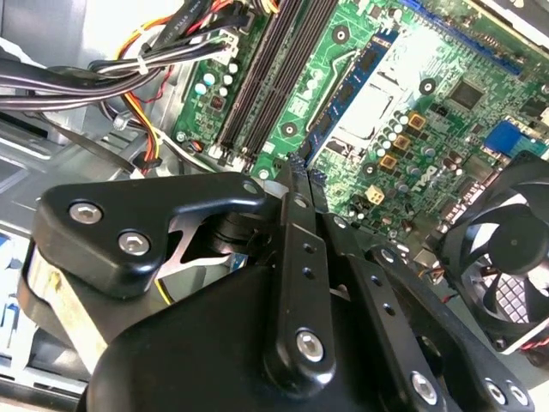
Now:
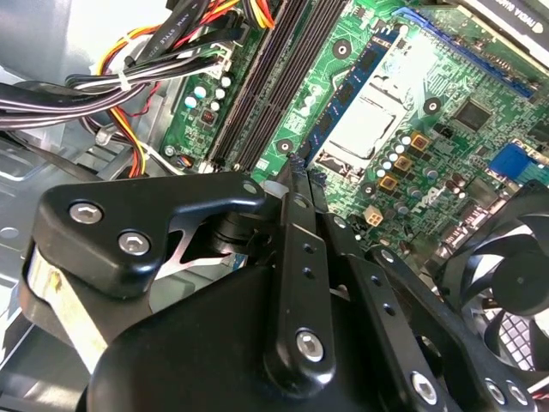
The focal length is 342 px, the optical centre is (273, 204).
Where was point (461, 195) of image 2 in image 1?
[459, 171]
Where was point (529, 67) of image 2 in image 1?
[513, 40]
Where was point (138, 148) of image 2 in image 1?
[152, 134]
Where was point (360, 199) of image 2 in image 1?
[362, 179]
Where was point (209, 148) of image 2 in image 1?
[218, 133]
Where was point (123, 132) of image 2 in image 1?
[139, 118]
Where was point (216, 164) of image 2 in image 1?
[225, 147]
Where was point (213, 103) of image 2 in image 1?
[221, 89]
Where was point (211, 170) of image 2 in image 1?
[220, 154]
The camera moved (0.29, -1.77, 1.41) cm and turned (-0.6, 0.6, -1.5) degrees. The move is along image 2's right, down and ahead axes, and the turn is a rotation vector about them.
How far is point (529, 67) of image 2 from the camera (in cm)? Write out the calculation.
Match in image 1: (513, 40)
Lens distortion: small
Corrected for the turn = (513, 40) rotated by (0.6, -0.6, 1.5) degrees = (513, 43)
Disparity in y = 43 - 67 = -24 px
Pixels from centre = 43 - 204 = -161 px
Depth = (focal length × move down - pixels from centre × move ahead) / disparity = (342 × (-1.77) - (-161) × 1.41) / (-24) = (-605.34 - (-227.01)) / (-24) = -378.33 / (-24) = 15.8 cm
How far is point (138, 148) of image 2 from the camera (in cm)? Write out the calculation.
Match in image 1: (152, 134)
Lens distortion: small
Corrected for the turn = (152, 134) rotated by (0.6, -0.6, 1.5) degrees = (150, 127)
Disparity in y = 127 - 148 = -21 px
Pixels from centre = 127 - 204 = -77 px
Depth = (focal length × move down - pixels from centre × move ahead) / disparity = (342 × (-1.77) - (-77) × 1.41) / (-21) = (-605.34 - (-108.57)) / (-21) = -496.77 / (-21) = 23.7 cm
